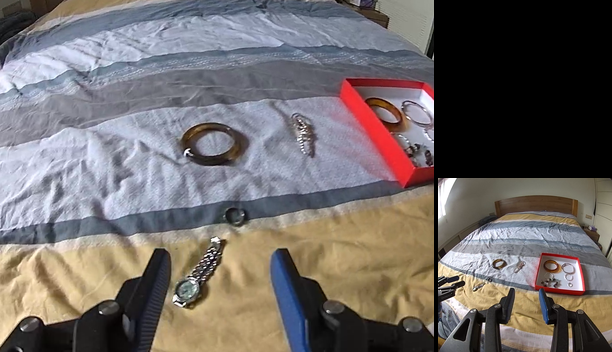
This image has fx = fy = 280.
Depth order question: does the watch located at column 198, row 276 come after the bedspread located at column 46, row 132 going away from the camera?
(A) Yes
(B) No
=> (B)
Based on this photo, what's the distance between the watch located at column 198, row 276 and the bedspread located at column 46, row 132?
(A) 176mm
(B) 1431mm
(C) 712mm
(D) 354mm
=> (D)
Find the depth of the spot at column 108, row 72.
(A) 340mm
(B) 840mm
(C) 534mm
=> (C)
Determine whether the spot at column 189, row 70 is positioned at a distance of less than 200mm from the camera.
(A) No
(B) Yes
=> (A)
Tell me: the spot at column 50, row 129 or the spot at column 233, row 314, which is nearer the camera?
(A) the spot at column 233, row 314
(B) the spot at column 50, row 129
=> (A)
